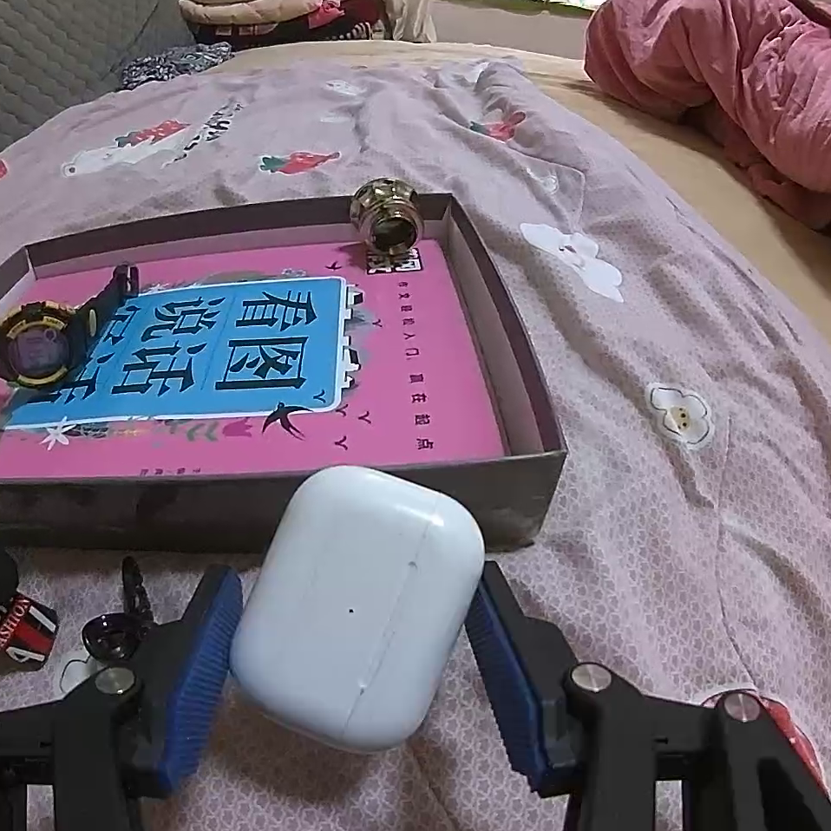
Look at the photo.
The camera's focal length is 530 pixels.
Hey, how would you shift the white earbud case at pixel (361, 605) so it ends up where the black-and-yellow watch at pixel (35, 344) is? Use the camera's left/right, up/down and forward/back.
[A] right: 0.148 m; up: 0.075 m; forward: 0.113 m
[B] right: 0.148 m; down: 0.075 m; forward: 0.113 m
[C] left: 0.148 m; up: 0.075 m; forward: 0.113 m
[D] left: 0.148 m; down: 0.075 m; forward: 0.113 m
C
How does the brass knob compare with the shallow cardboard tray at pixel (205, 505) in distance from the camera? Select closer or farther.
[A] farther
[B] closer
A
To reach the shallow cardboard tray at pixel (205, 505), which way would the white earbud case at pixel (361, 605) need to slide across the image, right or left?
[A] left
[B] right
A
